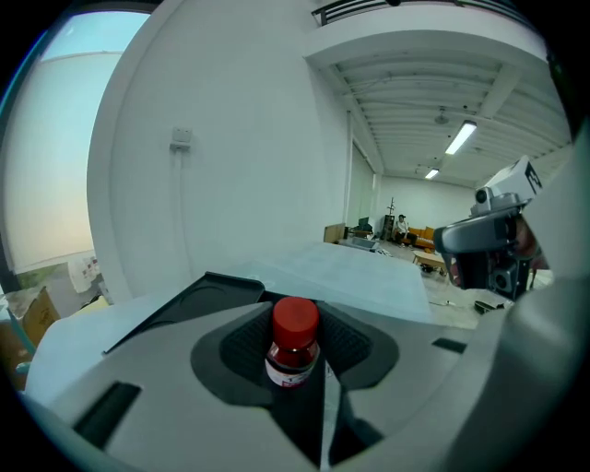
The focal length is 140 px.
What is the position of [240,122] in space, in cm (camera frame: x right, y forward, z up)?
(-28.8, 58.0, 59.5)

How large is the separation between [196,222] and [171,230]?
0.114 meters

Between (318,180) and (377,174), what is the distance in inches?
171.55

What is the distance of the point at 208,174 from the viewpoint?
0.542m

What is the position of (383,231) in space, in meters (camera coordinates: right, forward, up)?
(3.226, 4.557, 0.133)

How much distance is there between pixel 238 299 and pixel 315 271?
0.996ft

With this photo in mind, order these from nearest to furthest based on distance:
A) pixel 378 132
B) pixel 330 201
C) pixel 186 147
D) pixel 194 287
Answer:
1. pixel 194 287
2. pixel 186 147
3. pixel 330 201
4. pixel 378 132

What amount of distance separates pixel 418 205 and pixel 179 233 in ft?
19.553

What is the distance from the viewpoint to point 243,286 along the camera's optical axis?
252 mm

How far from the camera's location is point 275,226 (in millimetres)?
938

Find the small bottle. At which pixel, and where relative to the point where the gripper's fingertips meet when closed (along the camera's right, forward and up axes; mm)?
(295, 347), offset (-8, -30, -23)

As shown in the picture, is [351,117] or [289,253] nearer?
[289,253]

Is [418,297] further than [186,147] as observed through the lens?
No

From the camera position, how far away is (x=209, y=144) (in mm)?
505

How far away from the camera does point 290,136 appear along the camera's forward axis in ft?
2.887

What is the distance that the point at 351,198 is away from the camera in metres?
2.704

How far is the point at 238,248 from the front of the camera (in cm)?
74.1

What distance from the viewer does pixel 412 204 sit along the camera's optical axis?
156.46 inches
